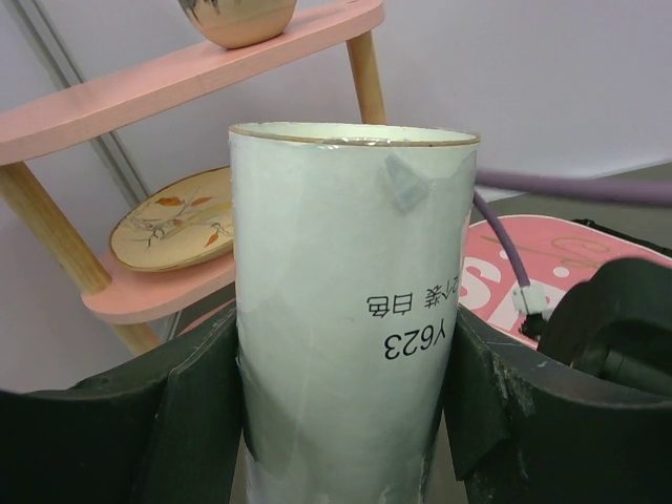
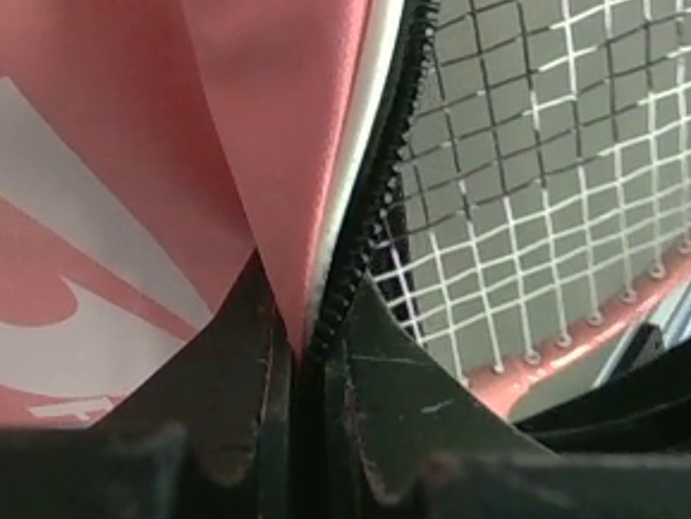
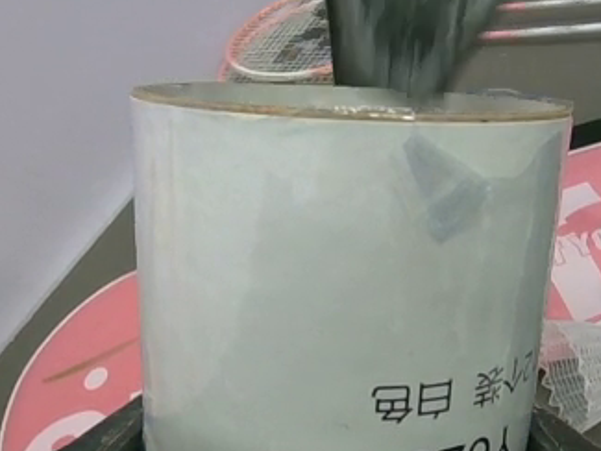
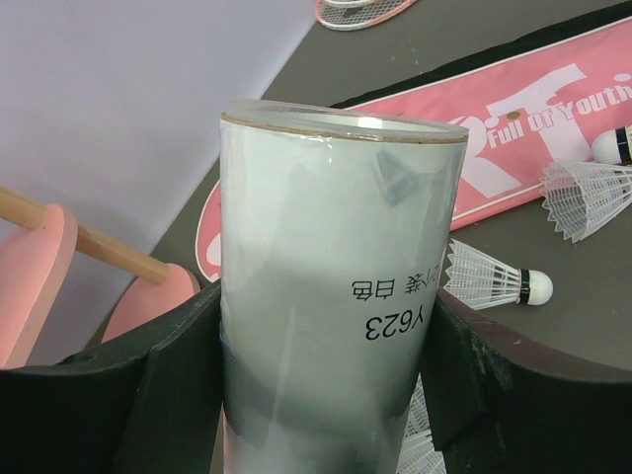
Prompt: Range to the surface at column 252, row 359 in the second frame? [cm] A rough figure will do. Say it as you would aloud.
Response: Ten centimetres

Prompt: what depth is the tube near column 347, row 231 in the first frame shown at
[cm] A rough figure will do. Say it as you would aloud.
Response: Eight centimetres

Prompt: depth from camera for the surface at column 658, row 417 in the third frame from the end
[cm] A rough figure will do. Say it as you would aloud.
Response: Twenty-six centimetres

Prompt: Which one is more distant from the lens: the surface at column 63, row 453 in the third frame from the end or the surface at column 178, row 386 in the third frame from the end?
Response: The surface at column 178, row 386 in the third frame from the end

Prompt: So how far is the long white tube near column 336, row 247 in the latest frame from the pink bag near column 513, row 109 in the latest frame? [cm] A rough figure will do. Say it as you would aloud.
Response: Thirty-six centimetres

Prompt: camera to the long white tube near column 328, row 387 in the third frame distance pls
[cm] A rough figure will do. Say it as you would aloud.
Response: Eight centimetres

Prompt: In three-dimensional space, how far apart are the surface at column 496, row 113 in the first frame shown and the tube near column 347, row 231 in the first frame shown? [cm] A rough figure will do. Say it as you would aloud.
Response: Sixty-eight centimetres

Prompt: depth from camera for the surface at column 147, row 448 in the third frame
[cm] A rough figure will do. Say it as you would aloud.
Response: Eleven centimetres

